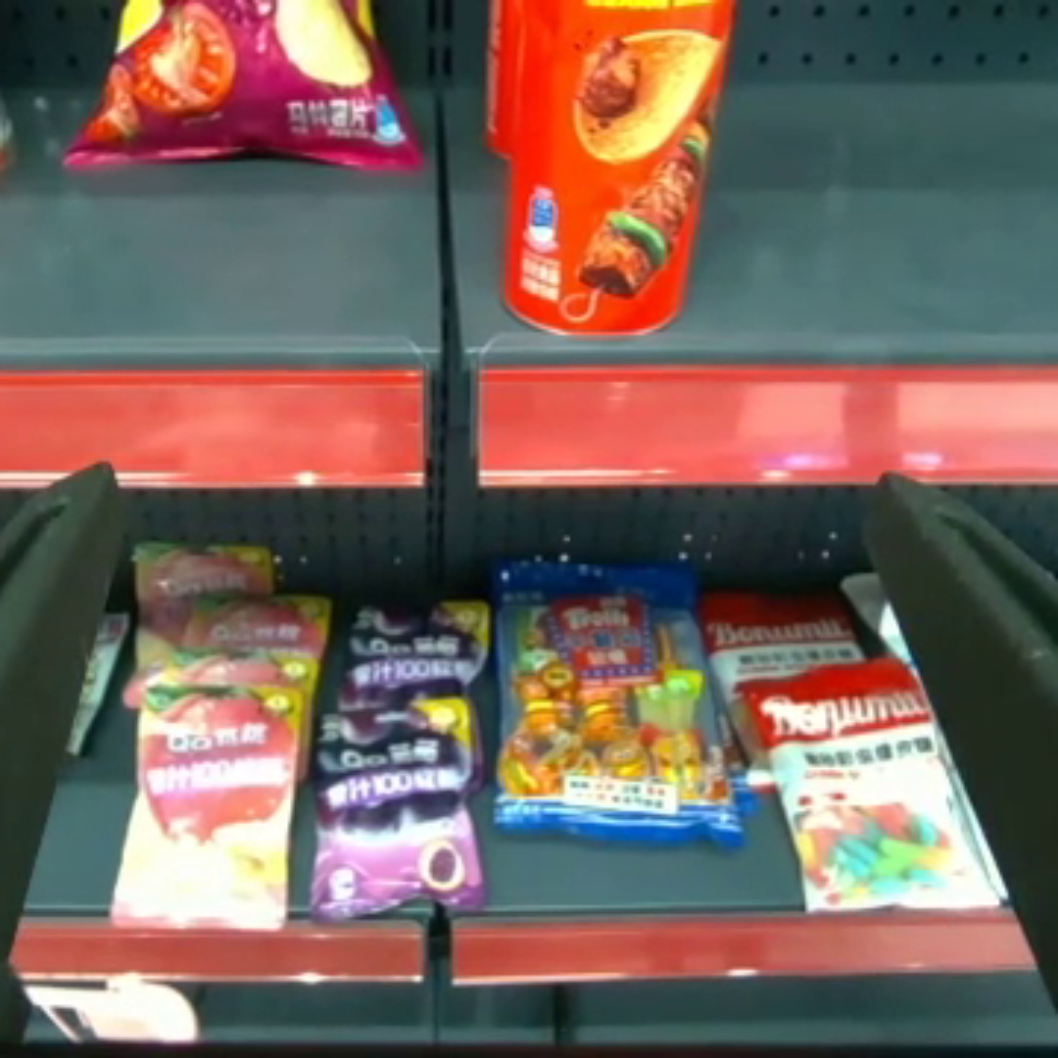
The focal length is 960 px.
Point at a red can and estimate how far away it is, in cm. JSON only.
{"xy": [621, 63], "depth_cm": 27.7}
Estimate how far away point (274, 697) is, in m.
0.685
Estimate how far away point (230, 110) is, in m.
0.440
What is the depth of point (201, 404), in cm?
32.4
